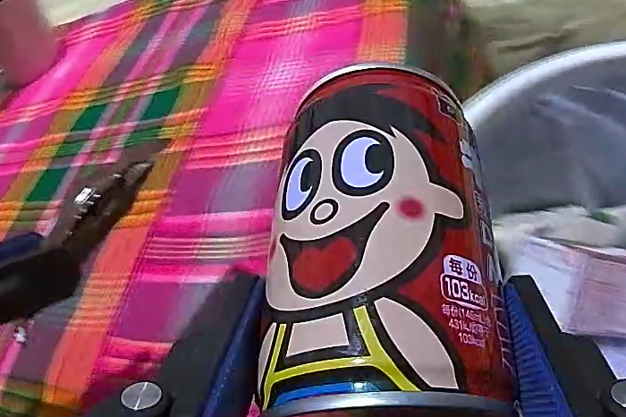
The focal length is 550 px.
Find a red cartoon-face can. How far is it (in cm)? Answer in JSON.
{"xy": [384, 361], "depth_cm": 8.2}
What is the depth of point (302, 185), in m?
0.113
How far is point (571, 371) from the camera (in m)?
0.080
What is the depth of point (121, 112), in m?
0.386
